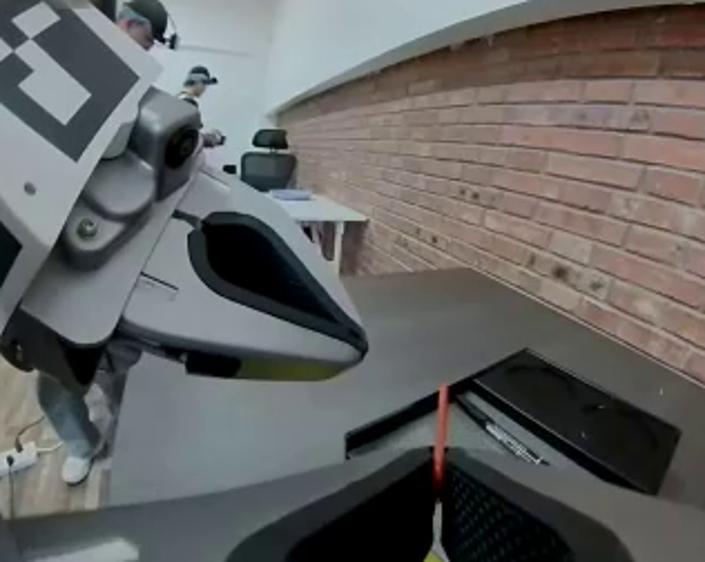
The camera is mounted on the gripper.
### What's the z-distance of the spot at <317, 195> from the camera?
234 centimetres

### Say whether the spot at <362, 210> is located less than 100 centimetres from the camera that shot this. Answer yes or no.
no

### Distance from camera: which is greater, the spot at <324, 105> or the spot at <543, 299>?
the spot at <324, 105>

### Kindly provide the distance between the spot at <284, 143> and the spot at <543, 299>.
267 centimetres

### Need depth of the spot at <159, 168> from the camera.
10 centimetres

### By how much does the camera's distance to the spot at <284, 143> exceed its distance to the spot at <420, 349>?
235 centimetres

